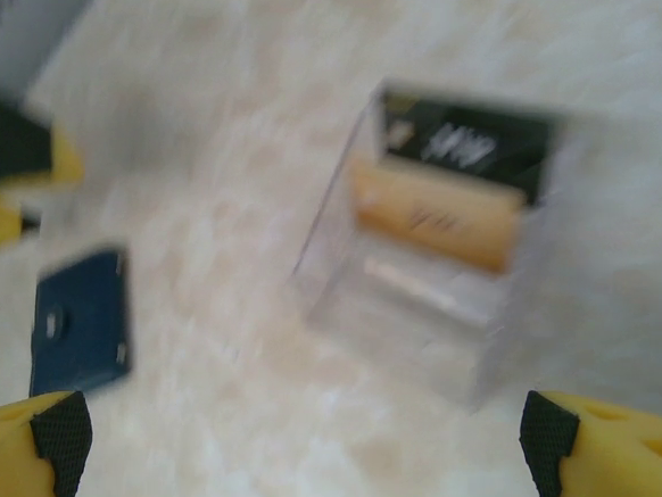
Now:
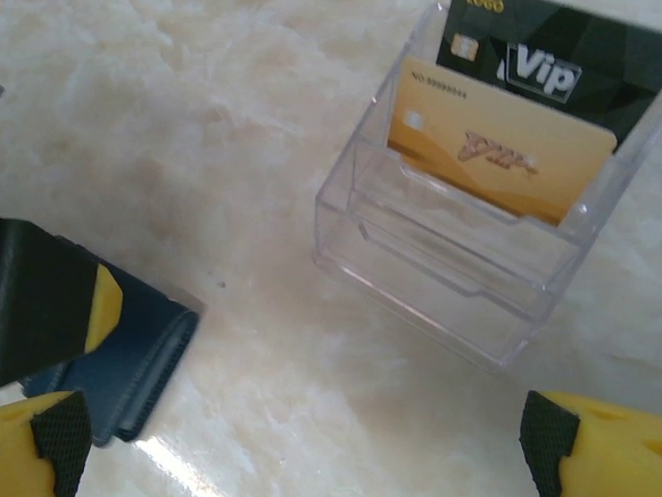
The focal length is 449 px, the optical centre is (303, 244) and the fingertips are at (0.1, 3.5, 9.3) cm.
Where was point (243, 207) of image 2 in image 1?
[249, 286]
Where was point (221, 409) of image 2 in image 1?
[239, 465]
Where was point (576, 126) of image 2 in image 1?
[493, 188]
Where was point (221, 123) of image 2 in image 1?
[227, 216]
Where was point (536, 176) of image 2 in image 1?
[468, 234]
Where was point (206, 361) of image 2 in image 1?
[226, 423]
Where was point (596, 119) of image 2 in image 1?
[507, 181]
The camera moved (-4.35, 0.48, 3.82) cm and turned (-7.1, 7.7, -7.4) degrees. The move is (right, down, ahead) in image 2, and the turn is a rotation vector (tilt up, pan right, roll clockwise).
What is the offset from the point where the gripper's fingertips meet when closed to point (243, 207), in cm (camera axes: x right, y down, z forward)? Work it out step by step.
Same point in image 1: (249, 286)
Lens distortion: small
Without the rotation = (249, 286) rotated by (7.1, -7.7, 7.4) degrees = (185, 219)
Shift in x = 185 - 243 = -58 px
Pixels from centre = 185 - 303 = -118 px
Depth = (focal length · move right - pixels from centre · move ahead) / shift = (449 · (-4.35) - (-118) · 3.82) / (-58) = (-1953.15 - (-450.76)) / (-58) = -1502.39 / (-58) = 25.9 cm
Right of the camera = (x - centre x) · depth / focal length = (243 - 303) · 25.9 / 449 = -3.5 cm
Down from the camera = (y - centre y) · depth / focal length = (207 - 244) · 25.9 / 449 = -2.1 cm
Offset = (right, down, depth) - fingertips = (-3.5, -2.1, 25.9) - (0.1, 3.5, 9.3) = (-3.6, -5.6, 16.6) cm
Between the fingers? no
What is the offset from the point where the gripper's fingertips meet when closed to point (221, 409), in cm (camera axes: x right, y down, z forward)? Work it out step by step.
Same point in image 1: (239, 465)
Lens distortion: small
Without the rotation = (239, 465) rotated by (7.1, -7.7, 7.4) degrees = (157, 392)
Shift in x = 157 - 221 = -64 px
Pixels from centre = 157 - 303 = -146 px
Depth = (focal length · move right - pixels from centre · move ahead) / shift = (449 · (-4.35) - (-146) · 3.82) / (-64) = (-1953.15 - (-557.72)) / (-64) = -1395.43 / (-64) = 21.8 cm
Right of the camera = (x - centre x) · depth / focal length = (221 - 303) · 21.8 / 449 = -4.0 cm
Down from the camera = (y - centre y) · depth / focal length = (409 - 244) · 21.8 / 449 = 8.0 cm
Offset = (right, down, depth) - fingertips = (-4.0, 8.0, 21.8) - (0.1, 3.5, 9.3) = (-4.1, 4.5, 12.5) cm
Between the fingers? no
